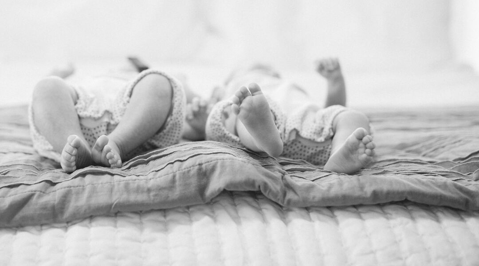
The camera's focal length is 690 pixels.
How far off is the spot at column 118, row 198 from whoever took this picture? About 27.3 in.
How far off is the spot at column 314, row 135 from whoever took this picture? About 33.3 in.
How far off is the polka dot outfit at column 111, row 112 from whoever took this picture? About 33.6 in.
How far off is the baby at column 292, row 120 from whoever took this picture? About 33.6 in.
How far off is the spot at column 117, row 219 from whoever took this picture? About 27.4 in.
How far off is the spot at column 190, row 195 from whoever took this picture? About 27.5 in.
